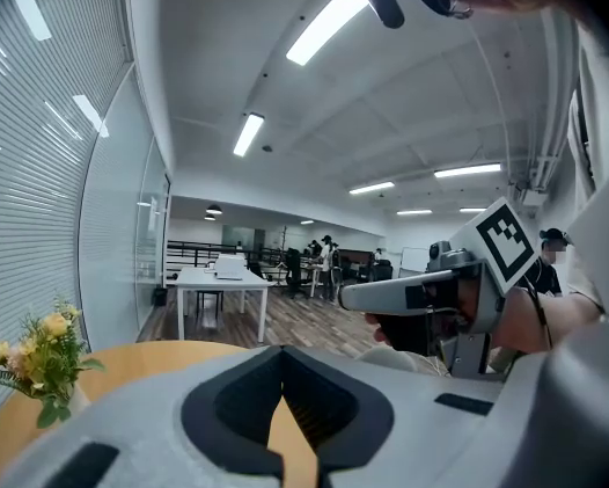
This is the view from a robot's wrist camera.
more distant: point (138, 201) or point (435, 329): Point (138, 201)
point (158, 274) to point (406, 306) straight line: 3.81 m
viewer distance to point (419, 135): 3.04 m
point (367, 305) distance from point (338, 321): 3.06 m
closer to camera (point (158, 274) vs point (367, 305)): Point (367, 305)
